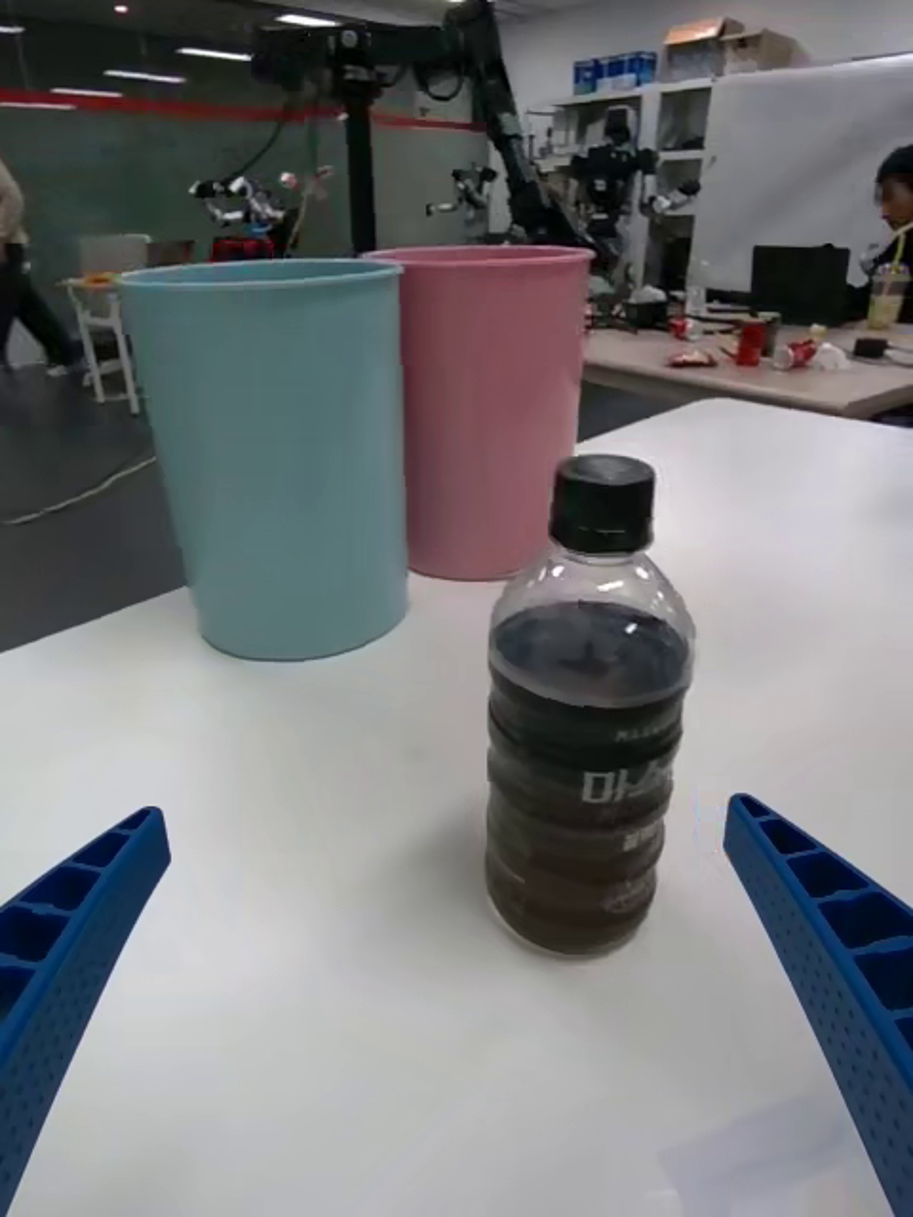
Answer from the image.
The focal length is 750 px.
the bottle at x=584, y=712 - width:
6.3 cm
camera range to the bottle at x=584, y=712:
22.7 cm
